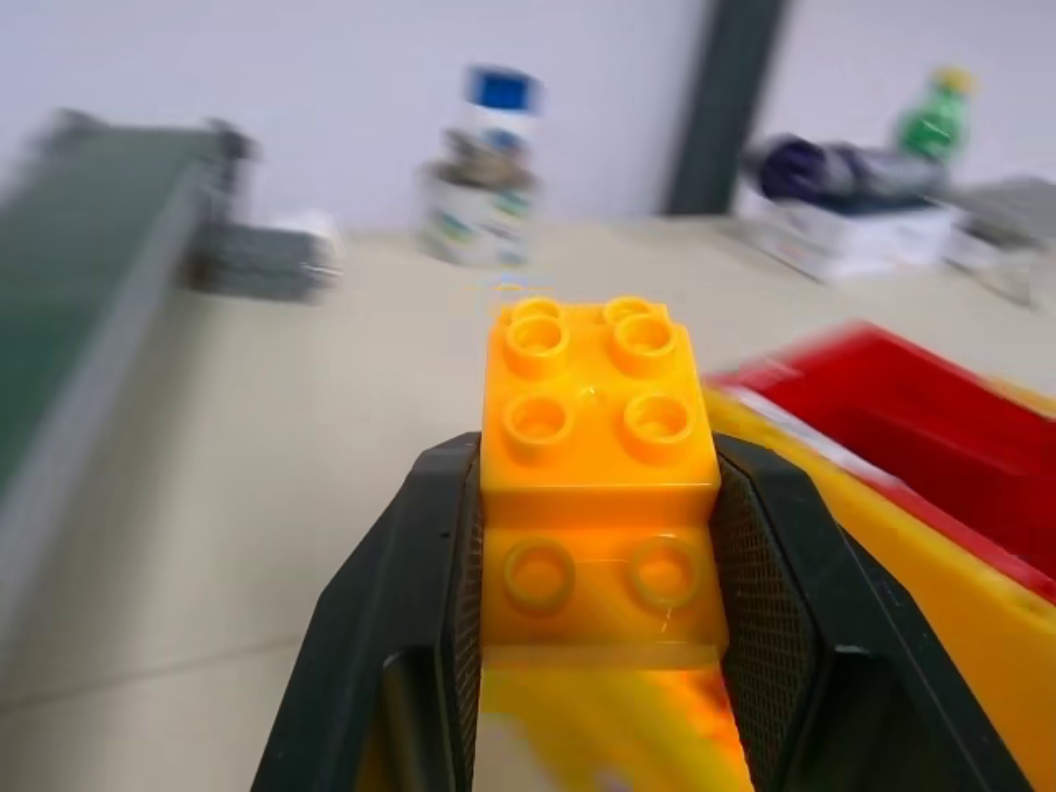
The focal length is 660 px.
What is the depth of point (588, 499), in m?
0.085
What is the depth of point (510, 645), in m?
0.081
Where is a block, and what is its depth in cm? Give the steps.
Location: (599, 469)
Opposite edges: (482, 483), (718, 480)
Span in the image = √((718 − 482)² + (483 − 480)²) = 236 px
Actual span ≈ 3.0 cm
Depth = focal length × actual span ÷ span in the image = 660 × 3.0 ÷ 236 = 8.4 cm
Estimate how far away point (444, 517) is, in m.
0.073
